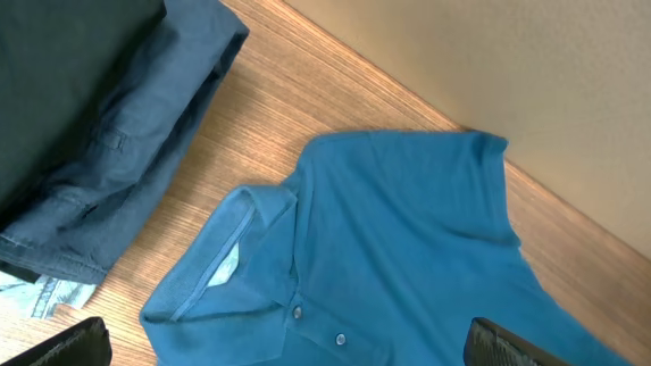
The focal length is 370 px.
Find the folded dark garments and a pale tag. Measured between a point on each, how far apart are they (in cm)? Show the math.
Folded dark garments: at (40, 114), depth ≈ 21.0 cm
Pale tag: at (224, 267), depth ≈ 35.9 cm
Gap in the image plane ≈ 13.8 cm
Depth gap = 35.9 - 21.0 = 14.9 cm
Total distance = √(gap in the image plane² + depth gap²) = √(13.8² + 14.9²) = 20.3 cm
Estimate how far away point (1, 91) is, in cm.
20.4
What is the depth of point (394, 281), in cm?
42.6
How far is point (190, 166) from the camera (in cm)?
36.2
